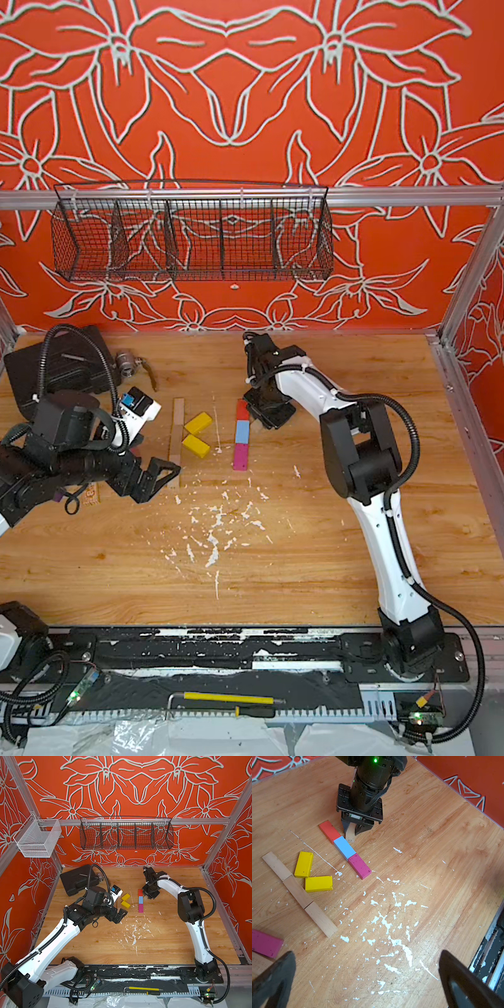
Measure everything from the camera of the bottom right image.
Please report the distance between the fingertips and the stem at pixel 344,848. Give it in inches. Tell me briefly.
Roughly 11.6 in.
